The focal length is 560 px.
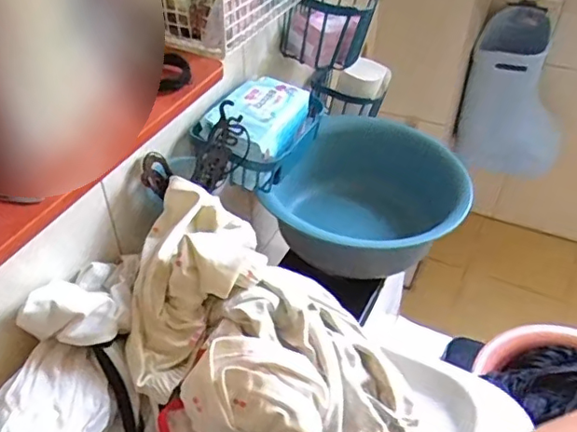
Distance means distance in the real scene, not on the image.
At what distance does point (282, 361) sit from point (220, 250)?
0.387 feet

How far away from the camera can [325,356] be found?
1.770 feet

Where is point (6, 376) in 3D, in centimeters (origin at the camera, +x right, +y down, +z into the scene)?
(-26.3, 15.0, 50.9)

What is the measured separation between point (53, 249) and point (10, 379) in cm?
12.8

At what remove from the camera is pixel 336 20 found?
811mm

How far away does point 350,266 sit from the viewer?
82.5 cm

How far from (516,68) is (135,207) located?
110.0cm

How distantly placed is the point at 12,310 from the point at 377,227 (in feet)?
1.96

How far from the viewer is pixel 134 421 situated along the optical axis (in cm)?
53.7

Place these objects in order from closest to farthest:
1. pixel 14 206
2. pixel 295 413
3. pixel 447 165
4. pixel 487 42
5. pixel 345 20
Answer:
pixel 14 206
pixel 295 413
pixel 345 20
pixel 447 165
pixel 487 42

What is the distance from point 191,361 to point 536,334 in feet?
2.19

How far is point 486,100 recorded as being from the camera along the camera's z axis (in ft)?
5.05

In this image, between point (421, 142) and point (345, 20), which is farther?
point (421, 142)

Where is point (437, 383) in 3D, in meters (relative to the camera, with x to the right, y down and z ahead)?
(0.148, 0.166, 0.568)

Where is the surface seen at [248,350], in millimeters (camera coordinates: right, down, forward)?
(-35, 118, 492)

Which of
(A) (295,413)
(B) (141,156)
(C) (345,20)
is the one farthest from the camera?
(C) (345,20)

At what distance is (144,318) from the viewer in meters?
0.53

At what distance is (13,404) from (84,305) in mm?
102

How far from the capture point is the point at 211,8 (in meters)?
0.50

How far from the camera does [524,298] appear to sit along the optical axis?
6.013 feet

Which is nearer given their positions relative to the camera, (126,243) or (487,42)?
(126,243)

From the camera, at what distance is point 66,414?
48.3cm

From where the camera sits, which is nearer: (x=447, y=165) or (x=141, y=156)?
(x=141, y=156)
